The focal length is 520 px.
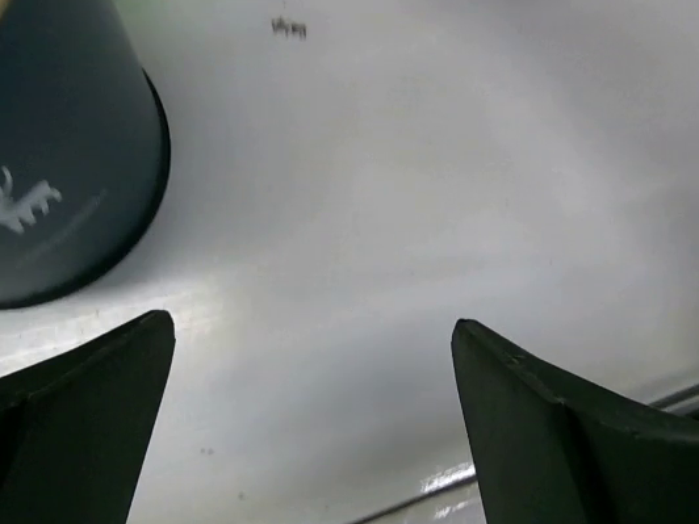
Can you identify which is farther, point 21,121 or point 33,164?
point 33,164

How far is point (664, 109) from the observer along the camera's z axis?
487mm

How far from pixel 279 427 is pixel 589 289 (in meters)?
0.280

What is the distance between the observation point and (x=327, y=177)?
1.348 feet

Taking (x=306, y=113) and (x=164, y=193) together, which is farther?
(x=306, y=113)

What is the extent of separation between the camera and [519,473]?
3.81 inches

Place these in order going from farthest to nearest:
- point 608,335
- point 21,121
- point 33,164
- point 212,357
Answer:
point 608,335, point 212,357, point 33,164, point 21,121

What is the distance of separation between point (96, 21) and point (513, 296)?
34.6 centimetres

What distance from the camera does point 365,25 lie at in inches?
17.27

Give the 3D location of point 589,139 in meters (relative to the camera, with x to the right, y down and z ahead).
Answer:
(0.213, -0.108, 0.465)

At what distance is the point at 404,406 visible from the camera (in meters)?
0.394

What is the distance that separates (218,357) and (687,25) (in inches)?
20.99

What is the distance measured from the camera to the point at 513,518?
0.101m

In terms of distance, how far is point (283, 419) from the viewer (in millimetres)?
375

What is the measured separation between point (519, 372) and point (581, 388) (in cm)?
1.1

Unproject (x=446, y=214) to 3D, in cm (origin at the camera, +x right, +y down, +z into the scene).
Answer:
(7.9, -3.8, 42.6)

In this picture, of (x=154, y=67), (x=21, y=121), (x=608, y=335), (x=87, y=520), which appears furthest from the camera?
(x=608, y=335)

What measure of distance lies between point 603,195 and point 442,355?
20.6 cm

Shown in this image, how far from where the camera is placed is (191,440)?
360mm

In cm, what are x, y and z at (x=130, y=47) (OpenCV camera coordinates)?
(-12.6, -12.4, 29.3)

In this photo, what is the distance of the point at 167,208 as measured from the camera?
1.253ft

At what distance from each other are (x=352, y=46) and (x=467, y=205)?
0.163 metres
